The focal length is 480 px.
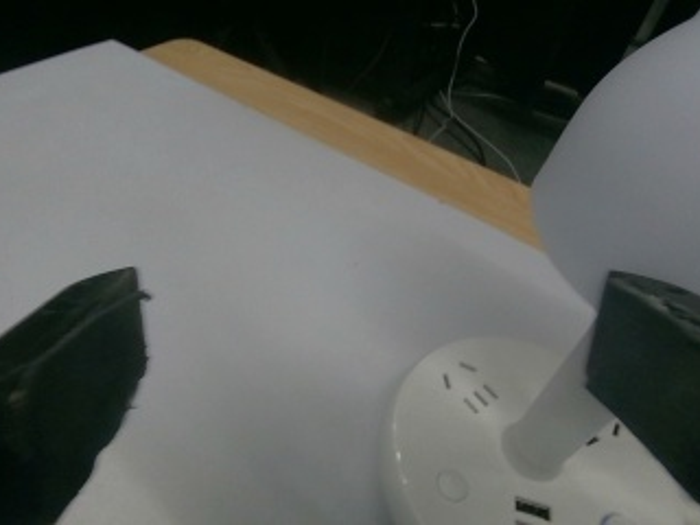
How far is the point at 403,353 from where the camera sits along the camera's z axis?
261 millimetres

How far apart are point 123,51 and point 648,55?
50.2 centimetres

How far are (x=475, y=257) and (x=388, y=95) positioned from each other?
1.344 m

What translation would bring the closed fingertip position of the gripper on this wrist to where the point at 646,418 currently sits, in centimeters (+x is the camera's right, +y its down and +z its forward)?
(4.7, 1.9, -3.3)

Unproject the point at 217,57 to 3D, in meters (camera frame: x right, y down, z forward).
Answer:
(-0.149, -0.229, 0.522)

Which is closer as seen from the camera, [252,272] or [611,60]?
[252,272]

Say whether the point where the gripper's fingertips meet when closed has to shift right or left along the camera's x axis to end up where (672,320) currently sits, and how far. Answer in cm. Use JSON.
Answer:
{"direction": "right", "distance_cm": 4.8}

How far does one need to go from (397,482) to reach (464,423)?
39mm

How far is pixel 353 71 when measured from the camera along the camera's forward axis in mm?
1475

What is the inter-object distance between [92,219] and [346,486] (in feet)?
0.752

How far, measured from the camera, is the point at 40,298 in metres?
0.252

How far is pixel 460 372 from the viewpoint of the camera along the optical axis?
0.221 metres

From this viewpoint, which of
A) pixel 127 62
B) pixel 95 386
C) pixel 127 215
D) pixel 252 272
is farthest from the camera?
pixel 127 62

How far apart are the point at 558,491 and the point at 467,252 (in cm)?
16.4

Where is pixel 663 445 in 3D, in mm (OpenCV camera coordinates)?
(48, 28, 77)

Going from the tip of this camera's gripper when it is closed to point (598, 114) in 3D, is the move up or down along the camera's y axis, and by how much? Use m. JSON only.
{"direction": "up", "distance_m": 0.039}

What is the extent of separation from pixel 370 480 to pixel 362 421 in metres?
0.028

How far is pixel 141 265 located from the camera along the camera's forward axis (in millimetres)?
279

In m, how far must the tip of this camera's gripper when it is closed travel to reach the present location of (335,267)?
0.186

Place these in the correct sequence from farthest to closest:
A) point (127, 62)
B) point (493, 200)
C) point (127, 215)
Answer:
point (127, 62) > point (493, 200) > point (127, 215)

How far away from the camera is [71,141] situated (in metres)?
0.356

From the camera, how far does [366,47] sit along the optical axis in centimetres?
145.0

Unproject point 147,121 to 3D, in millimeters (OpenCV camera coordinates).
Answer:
(-170, -118, 387)

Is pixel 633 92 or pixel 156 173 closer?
pixel 633 92

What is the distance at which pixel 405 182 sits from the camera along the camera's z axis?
0.397 meters

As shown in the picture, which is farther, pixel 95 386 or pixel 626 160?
pixel 626 160

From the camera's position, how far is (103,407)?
7.0 cm
